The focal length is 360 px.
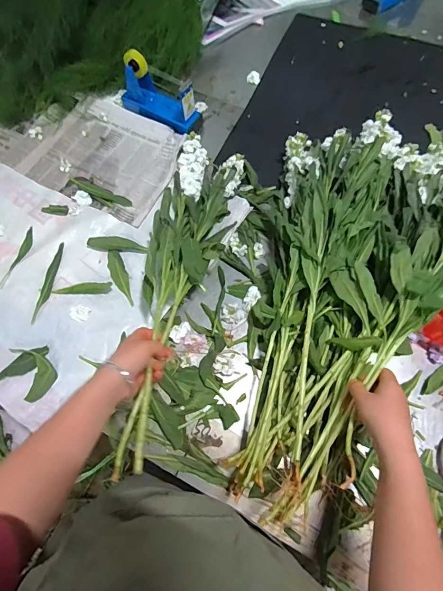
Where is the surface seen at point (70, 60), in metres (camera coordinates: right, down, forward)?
(-0.377, -0.590, 0.905)

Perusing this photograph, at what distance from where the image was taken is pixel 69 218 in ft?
2.557

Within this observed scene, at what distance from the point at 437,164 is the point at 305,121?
33.9 centimetres

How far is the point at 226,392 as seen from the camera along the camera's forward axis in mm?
630

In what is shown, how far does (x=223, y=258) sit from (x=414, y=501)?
498mm

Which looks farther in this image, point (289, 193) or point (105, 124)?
point (105, 124)

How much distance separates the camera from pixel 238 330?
0.680 metres

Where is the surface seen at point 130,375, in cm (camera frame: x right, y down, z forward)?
(-12.7, 11.1, 50.1)

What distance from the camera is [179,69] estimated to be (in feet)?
3.008

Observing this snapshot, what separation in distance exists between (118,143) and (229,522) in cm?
81.7

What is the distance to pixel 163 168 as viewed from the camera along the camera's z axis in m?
0.819

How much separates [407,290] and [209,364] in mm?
344

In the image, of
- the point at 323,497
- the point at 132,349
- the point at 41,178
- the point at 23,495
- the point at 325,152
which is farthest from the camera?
the point at 41,178

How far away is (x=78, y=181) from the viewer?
0.820m

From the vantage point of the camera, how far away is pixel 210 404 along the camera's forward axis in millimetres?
620

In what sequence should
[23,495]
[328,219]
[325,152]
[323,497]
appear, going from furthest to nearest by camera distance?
[325,152] > [328,219] > [323,497] > [23,495]

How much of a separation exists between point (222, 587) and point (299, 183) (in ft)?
2.170

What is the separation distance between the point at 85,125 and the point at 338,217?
660mm

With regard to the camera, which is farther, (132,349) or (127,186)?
(127,186)

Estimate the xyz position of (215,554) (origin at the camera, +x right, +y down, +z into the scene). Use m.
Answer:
(-0.005, 0.215, 0.300)

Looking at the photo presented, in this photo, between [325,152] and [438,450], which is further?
[325,152]

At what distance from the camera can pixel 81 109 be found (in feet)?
2.970

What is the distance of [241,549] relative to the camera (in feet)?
1.051
